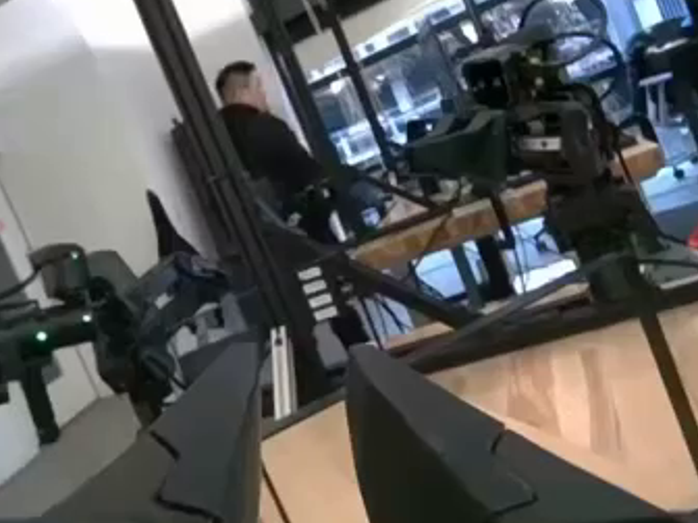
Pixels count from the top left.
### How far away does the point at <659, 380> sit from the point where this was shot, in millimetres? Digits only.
591

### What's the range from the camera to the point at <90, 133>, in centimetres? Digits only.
432.7

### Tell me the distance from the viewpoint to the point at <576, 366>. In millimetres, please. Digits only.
674

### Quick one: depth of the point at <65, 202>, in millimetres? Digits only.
4451

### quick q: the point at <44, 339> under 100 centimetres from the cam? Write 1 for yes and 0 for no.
1

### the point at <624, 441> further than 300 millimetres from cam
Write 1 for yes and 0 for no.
1

